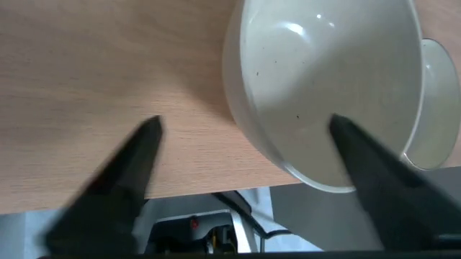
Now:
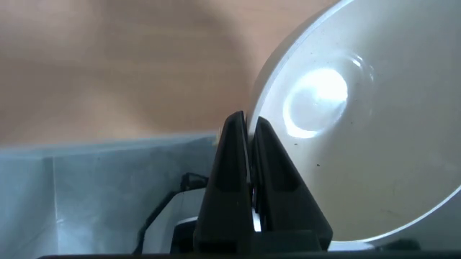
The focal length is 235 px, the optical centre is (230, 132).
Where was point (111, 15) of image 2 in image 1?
[82, 24]
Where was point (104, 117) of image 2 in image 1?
[56, 184]
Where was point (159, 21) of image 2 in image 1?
[155, 38]
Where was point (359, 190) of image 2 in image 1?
out of view
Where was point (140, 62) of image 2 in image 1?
[120, 100]
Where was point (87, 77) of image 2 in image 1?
[34, 122]
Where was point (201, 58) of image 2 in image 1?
[208, 96]
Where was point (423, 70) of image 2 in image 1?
out of view
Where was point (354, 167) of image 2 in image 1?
out of view
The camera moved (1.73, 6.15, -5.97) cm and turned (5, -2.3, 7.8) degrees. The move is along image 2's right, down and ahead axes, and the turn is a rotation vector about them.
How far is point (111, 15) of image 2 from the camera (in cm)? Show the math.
Same point in image 1: (82, 24)
Lens distortion: small
With the camera's turn undone = (82, 24) rotated by (-5, 2.3, -7.8) degrees = (88, 69)
Parallax in y = 69 − 15 = 54 px
Pixels from centre = 69 − 132 = -63 px
Depth = (focal length × move down − pixels from centre × move ahead) / parallax = (235 × 6.15 − (-63) × (-5.97)) / 54 = (1445.25 − 376.11) / 54 = 1069.14 / 54 = 19.8 cm
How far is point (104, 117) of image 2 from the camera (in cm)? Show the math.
Same point in image 1: (56, 184)
Lens distortion: small
With the camera's turn undone = (56, 184) rotated by (-5, 2.3, -7.8) degrees = (76, 227)
Parallax in y = 227 − 117 = 110 px
Pixels from centre = 227 − 132 = 95 px
Depth = (focal length × move down − pixels from centre × move ahead) / parallax = (235 × 6.15 − 95 × (-5.97)) / 110 = (1445.25 − (-567.15)) / 110 = 2012.4 / 110 = 18.3 cm
